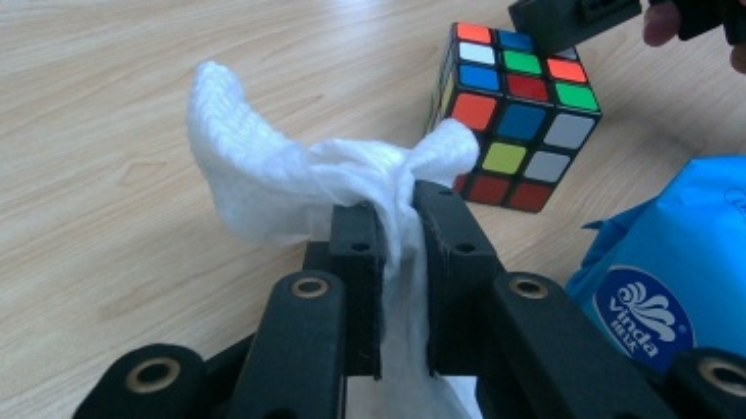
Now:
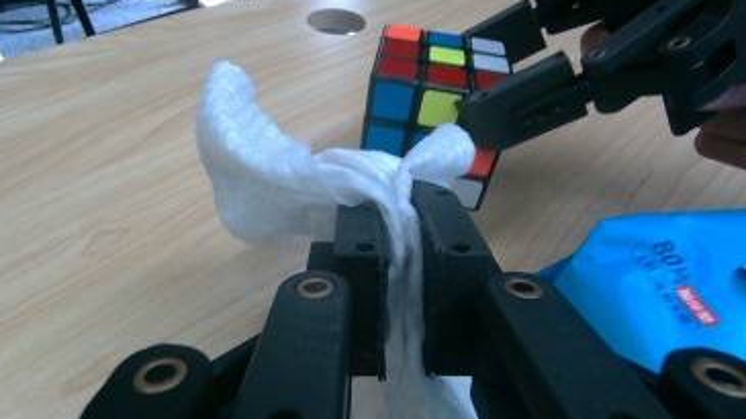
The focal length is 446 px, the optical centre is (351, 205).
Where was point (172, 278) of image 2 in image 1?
[211, 214]
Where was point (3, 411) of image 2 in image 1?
[40, 331]
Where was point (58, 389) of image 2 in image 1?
[95, 313]
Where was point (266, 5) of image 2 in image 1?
out of view
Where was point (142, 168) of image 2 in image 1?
[178, 105]
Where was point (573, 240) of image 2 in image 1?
[625, 204]
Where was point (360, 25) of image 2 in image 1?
out of view
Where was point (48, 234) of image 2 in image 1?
[82, 162]
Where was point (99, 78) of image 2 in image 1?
[133, 16]
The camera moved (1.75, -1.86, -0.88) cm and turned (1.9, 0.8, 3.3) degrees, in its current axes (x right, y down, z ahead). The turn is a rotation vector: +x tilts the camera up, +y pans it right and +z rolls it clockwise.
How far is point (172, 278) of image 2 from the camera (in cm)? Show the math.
In image 1: (211, 214)
Lens distortion: small
With the camera's turn undone = (211, 214) rotated by (-1.9, -0.8, -3.3) degrees = (205, 237)
Disparity in y = 237 - 278 = -41 px
Pixels from centre = 237 - 205 = 32 px
Depth = (focal length * move down - pixels from centre * move ahead) / disparity = (446 * (-1.86) - 32 * (-0.88)) / (-41) = (-829.56 - (-28.16)) / (-41) = -801.4 / (-41) = 19.5 cm
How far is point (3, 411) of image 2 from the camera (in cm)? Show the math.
In image 1: (40, 331)
Lens distortion: small
With the camera's turn undone = (40, 331) rotated by (-1.9, -0.8, -3.3) degrees = (36, 367)
Disparity in y = 367 - 411 = -44 px
Pixels from centre = 367 - 205 = 162 px
Depth = (focal length * move down - pixels from centre * move ahead) / disparity = (446 * (-1.86) - 162 * (-0.88)) / (-44) = (-829.56 - (-142.56)) / (-44) = -687 / (-44) = 15.6 cm
